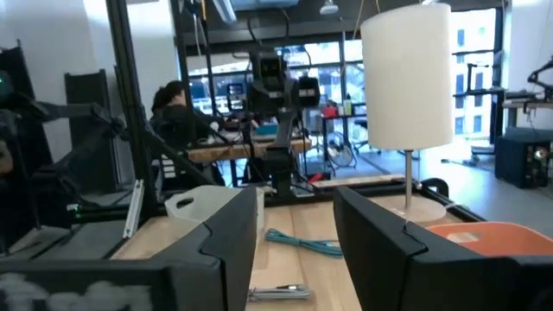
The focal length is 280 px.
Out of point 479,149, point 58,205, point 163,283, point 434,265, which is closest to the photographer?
point 163,283

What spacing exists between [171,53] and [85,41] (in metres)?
1.029

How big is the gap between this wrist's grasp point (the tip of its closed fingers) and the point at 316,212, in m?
0.605

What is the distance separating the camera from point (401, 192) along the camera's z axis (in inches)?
29.47

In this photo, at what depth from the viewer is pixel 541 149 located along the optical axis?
2.866 meters

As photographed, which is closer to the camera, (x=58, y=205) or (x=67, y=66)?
(x=58, y=205)

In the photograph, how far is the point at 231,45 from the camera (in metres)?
4.512

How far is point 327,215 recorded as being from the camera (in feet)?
2.200

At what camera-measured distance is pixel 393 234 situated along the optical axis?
0.071 metres

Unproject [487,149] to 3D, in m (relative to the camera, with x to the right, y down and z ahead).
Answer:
(2.884, -0.066, 3.777)

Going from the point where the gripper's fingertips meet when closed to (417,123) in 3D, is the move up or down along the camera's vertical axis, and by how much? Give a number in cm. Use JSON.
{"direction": "up", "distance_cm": 7.3}

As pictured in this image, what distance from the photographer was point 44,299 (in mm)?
35

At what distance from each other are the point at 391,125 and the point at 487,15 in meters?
4.827

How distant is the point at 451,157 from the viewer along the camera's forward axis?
4.103 meters

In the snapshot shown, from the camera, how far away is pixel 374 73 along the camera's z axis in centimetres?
52.3

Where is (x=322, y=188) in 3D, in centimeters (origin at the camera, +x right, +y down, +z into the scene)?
(13.6, 10.0, 80.7)

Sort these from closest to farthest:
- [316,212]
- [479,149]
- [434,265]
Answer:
[434,265] < [316,212] < [479,149]

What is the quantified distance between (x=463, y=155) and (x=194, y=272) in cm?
479.1

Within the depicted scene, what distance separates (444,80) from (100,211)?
878 mm

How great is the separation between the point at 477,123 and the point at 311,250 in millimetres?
4641

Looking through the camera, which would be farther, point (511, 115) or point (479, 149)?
point (479, 149)

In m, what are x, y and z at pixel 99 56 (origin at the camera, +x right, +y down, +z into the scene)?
(-2.294, -1.272, 3.644)

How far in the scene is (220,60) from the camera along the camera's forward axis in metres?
4.526

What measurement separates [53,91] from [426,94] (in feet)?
14.389

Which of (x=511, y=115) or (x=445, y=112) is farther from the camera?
(x=511, y=115)

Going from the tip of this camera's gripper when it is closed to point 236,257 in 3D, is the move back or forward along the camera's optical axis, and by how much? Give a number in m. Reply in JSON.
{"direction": "back", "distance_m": 0.040}

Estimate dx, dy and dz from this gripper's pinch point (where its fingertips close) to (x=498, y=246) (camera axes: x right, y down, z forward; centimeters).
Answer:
(29.1, 10.7, 26.8)
